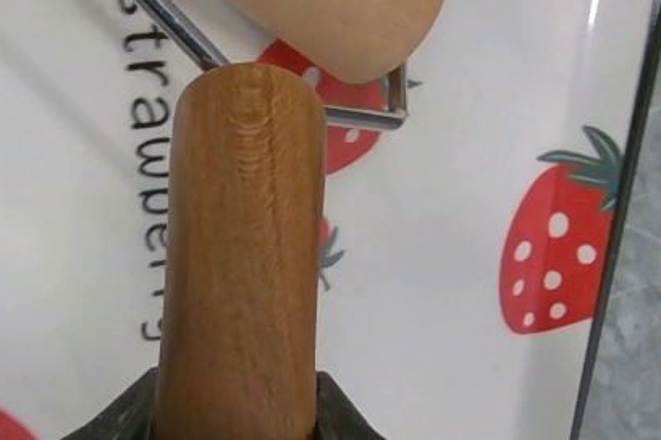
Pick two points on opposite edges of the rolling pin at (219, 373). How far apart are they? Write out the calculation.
Physical span ~ 2.5 cm
Endpoints: (157, 373), (313, 375)
Apparent span = sqrt((313 - 157)**2 + (375 - 373)**2) = 156 px
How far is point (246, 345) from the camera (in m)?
0.11
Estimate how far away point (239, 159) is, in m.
0.12
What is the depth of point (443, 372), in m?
0.27
